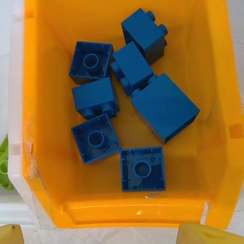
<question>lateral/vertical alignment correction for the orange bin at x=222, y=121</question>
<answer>6.3 centimetres right, then 3.1 centimetres up</answer>
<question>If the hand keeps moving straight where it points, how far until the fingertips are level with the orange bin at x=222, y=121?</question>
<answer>about 4.6 centimetres</answer>
